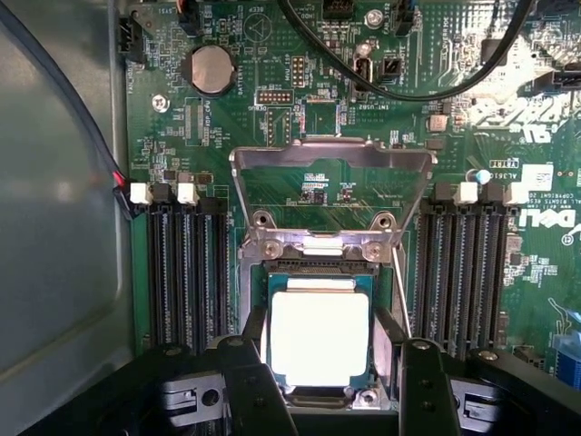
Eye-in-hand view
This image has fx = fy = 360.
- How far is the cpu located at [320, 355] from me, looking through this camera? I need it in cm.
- 14.6 centimeters
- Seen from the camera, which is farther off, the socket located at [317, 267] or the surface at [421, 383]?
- the socket located at [317, 267]
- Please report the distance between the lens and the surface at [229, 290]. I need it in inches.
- 6.7 inches
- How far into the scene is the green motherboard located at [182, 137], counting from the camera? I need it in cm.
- 16.6 centimeters
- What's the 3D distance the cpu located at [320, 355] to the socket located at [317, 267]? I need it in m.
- 0.038 meters
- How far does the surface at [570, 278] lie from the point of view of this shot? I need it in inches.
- 6.4 inches
